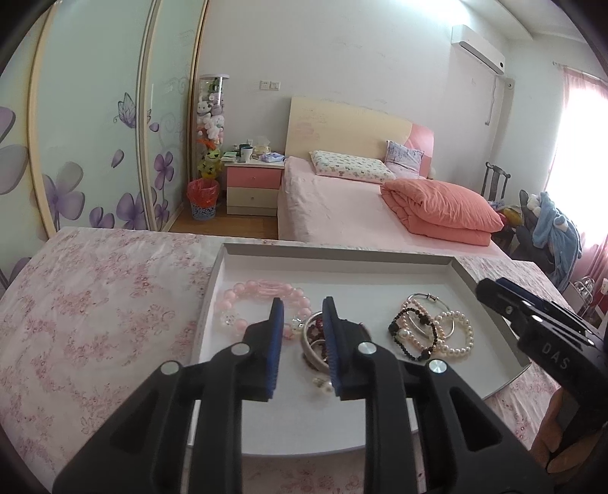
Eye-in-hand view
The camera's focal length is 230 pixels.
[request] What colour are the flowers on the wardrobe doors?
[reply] Purple
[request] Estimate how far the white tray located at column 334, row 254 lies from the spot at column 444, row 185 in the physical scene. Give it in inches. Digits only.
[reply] 50.5
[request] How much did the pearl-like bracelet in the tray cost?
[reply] I can't tell its price from the photo.
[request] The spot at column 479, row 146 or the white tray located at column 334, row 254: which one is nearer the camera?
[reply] white tray located at column 334, row 254
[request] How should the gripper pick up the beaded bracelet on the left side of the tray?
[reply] Pinch it gently across a section of beads and lift slowly so the string isn't strained or snagged.
